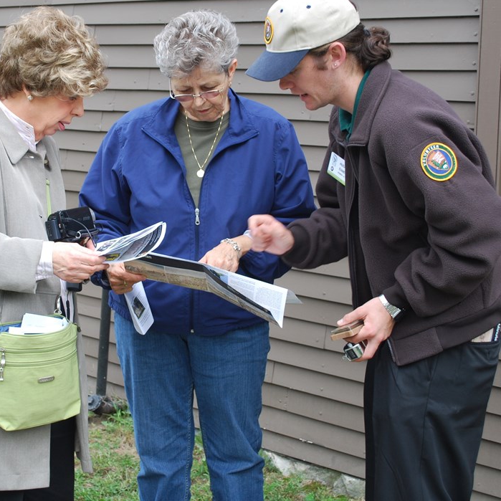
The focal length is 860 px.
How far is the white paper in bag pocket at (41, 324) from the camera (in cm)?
240.6
